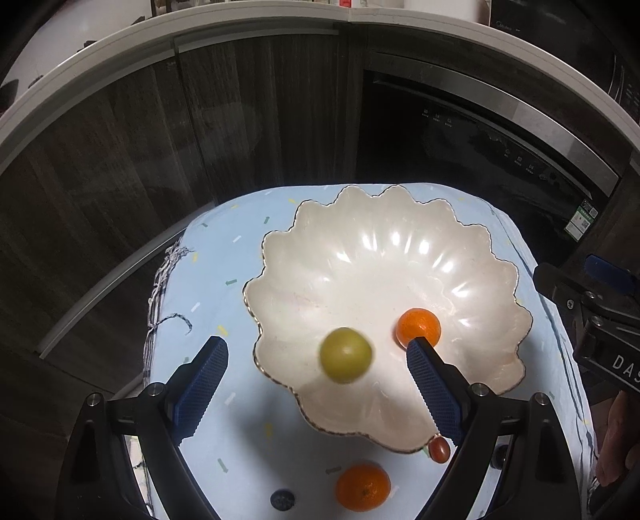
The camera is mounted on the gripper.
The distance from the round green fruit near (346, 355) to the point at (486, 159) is four hundred sixty-three millimetres.
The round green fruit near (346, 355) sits one hundred ninety-five millimetres from the camera.
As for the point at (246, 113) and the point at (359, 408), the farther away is the point at (246, 113).
